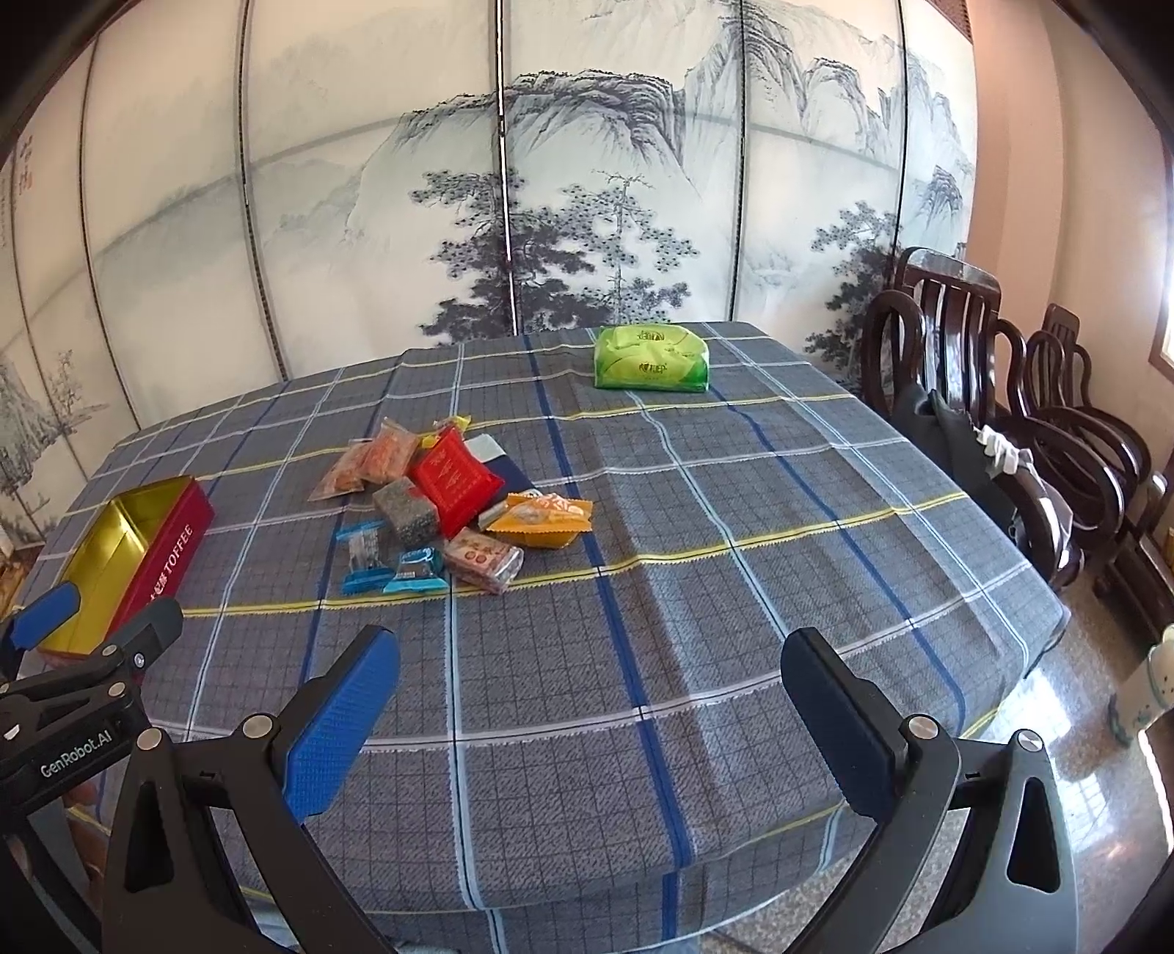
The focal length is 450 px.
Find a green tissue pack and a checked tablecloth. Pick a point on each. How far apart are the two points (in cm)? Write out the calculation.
Green tissue pack: pixel (652, 358), depth ≈ 50.8 cm
Checked tablecloth: pixel (660, 587), depth ≈ 29.8 cm
Difference across the image ≈ 22.4 cm
Depth difference = 50.8 - 29.8 = 21.0 cm
Straight-line distance = √(difference across the image² + depth difference²) = √(22.4² + 21.0²) = 30.7 cm
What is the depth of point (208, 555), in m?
0.32
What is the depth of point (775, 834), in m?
0.17
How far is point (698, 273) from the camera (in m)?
0.87
